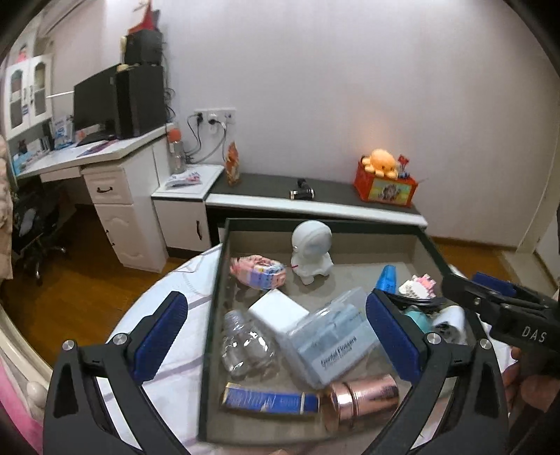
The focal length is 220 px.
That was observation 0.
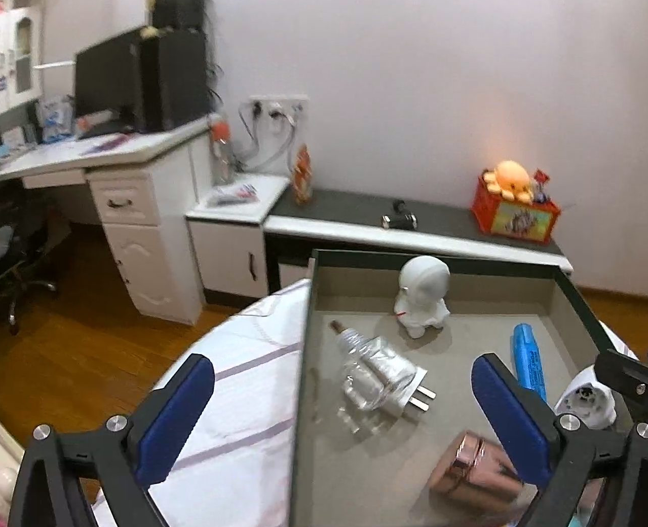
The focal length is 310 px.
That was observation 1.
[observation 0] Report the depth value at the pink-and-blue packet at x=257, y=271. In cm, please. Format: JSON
{"estimate_cm": 22.0}
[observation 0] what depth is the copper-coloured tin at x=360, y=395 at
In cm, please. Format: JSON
{"estimate_cm": 11.2}
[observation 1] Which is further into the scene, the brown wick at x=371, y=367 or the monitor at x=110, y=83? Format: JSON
{"estimate": "monitor"}
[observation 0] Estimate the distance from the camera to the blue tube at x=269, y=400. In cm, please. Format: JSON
{"estimate_cm": 13.2}
